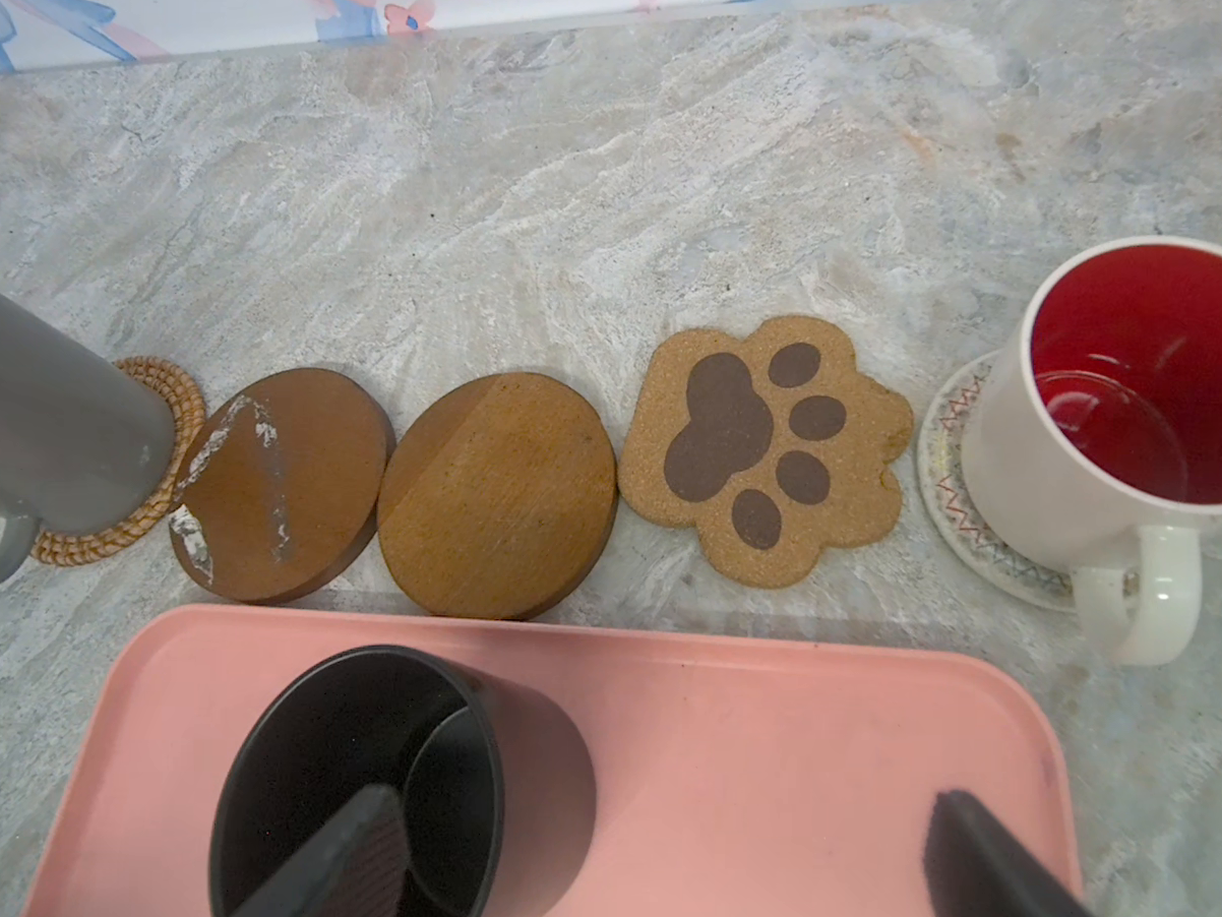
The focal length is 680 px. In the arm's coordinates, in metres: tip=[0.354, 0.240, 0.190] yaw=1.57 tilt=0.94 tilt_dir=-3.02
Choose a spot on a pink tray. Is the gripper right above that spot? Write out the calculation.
Pink tray: at (796, 725)
Where the gripper would land: (736, 813)
Error right in the image ≈ 0.024 m
Error up in the image ≈ 0.027 m
Image right, in the arm's axes = (cos(yaw), sin(yaw)) = (cos(1.57), sin(1.57)) = (0.001, 1.000)
Image up, in the arm's axes = (-sin(yaw), cos(yaw)) = (-1.000, 0.001)
Move = error right × image right + error up × image up = 0.024 × (0.001, 1.000) + 0.027 × (-1.000, 0.001) = (-0.027, 0.024) m
Goal = tip + move = (0.354, 0.240) + (-0.027, 0.024) = (0.327, 0.264) m
Distance to move = √((-0.027)² + 0.024²) = 0.036 m
Lined up (within 0.02 m)? 0.036 ≥ 0.02, so no
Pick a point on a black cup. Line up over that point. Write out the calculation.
Black cup: at (330, 747)
Where the gripper would land: (736, 813)
Error right in the image ≈ -0.120 m
Error up in the image ≈ 0.019 m
Image right, in the arm's axes = (cos(yaw), sin(yaw)) = (cos(1.57), sin(1.57)) = (0.001, 1.000)
Image up, in the arm's axes = (-sin(yaw), cos(yaw)) = (-1.000, 0.001)
Move = error right × image right + error up × image up = -0.120 × (0.001, 1.000) + 0.019 × (-1.000, 0.001) = (-0.019, -0.120) m
Goal = tip + move = (0.354, 0.240) + (-0.019, -0.120) = (0.335, 0.120) m
Distance to move = √((-0.019)² + (-0.120)²) = 0.121 m
Lined up already (within 0.02 m)? 0.121 ≥ 0.02, so no
